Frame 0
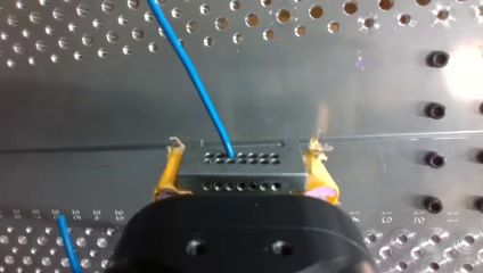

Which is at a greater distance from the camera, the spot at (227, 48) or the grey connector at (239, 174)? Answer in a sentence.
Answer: My answer is the spot at (227, 48).
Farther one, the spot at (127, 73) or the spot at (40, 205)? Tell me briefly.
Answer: the spot at (40, 205)
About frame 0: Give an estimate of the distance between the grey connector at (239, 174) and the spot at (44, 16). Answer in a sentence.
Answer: That's roughly 22.4 centimeters.
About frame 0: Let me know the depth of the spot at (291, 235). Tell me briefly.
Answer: 7.5 centimeters.
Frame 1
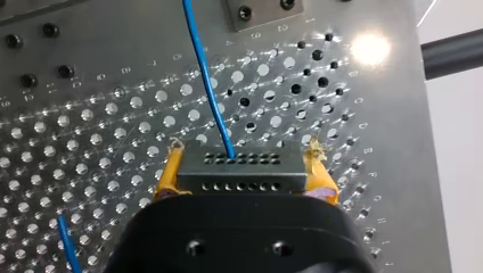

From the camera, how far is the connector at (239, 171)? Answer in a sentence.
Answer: The depth is 11.1 centimeters.
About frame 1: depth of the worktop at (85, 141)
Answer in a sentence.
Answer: The depth is 27.1 centimeters.
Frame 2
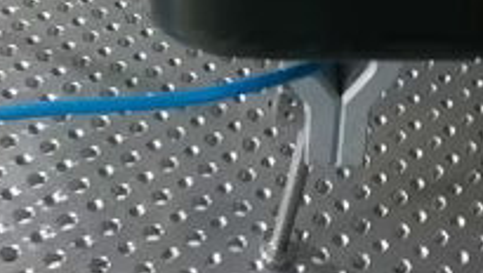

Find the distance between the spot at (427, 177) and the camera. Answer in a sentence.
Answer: I'd estimate 37.6 centimeters.
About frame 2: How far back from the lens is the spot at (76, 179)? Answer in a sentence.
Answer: That's 35.7 centimeters.
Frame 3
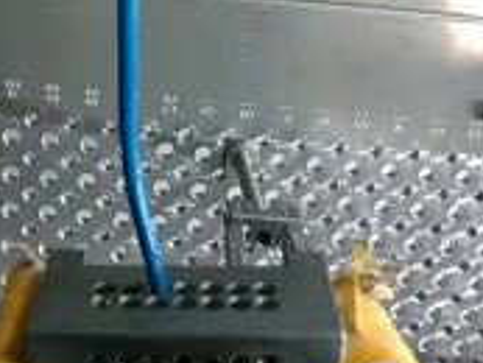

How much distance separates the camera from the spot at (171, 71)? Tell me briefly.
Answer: 42.7 centimeters, roughly.
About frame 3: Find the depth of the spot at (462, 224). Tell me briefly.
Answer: 46.5 centimeters, roughly.
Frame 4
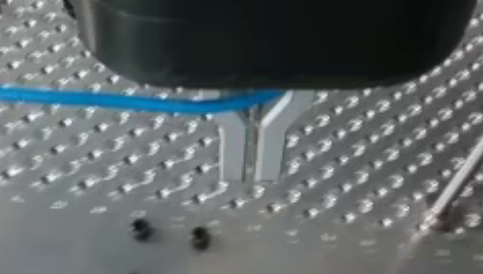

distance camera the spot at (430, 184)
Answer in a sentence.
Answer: The spot at (430, 184) sits about 36.6 centimeters away.
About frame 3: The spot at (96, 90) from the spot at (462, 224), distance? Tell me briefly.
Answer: Estimated: 21.0 centimeters.
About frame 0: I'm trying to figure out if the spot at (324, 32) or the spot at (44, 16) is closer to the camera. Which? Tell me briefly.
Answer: Should be the spot at (324, 32).
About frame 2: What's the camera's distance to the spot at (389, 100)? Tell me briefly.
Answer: Roughly 40.8 centimeters.
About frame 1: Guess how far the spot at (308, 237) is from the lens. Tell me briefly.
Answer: Around 7.4 centimeters.
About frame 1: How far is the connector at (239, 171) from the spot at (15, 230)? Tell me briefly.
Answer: Somewhere around 27.1 centimeters.
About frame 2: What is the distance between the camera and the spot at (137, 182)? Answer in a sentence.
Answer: The camera is 35.8 centimeters from the spot at (137, 182).
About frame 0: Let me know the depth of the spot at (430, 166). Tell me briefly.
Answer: 21.5 centimeters from the camera.
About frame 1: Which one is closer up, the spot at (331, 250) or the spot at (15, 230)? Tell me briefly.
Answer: Looks like the spot at (331, 250).
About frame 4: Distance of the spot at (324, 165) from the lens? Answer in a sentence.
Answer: It's about 36.0 centimeters away.
